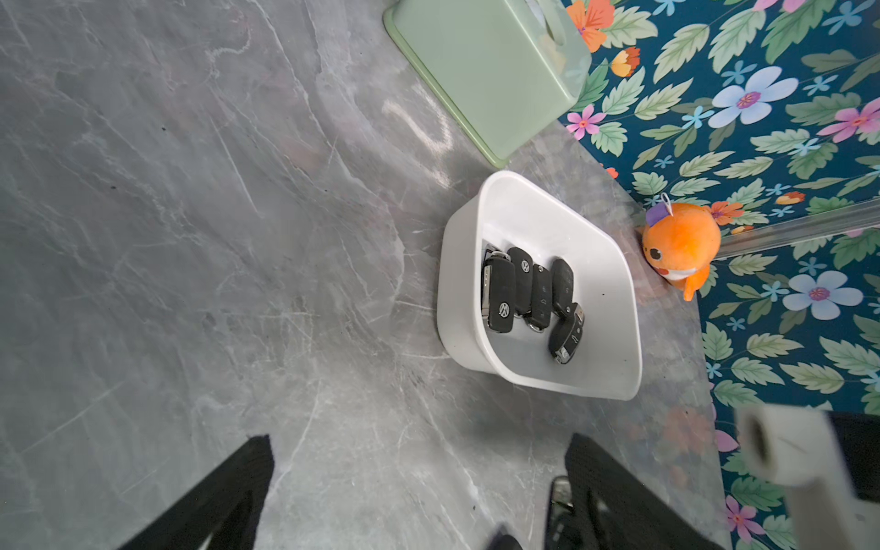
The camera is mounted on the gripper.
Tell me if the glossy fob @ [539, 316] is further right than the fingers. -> Yep.
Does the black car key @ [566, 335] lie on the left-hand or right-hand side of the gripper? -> Right.
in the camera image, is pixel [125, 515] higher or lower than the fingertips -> Lower.
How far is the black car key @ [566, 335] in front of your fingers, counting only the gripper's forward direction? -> About 210mm.
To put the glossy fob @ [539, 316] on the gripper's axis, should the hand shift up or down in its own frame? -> Down.
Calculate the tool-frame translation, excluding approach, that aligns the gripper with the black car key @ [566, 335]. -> 154mm to the right and 117mm down.
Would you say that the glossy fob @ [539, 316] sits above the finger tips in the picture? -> Yep.
